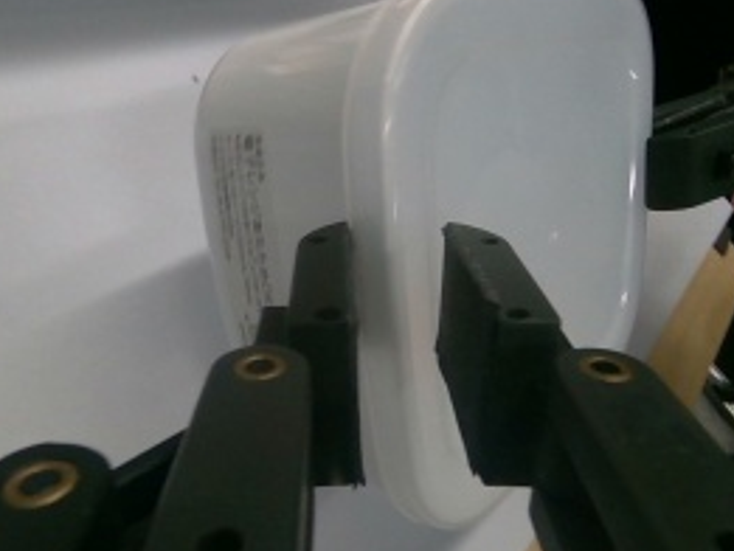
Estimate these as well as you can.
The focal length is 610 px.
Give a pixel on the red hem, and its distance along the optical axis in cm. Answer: not in the image
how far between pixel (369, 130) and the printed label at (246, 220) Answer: 6.0 cm
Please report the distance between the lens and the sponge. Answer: not in this picture
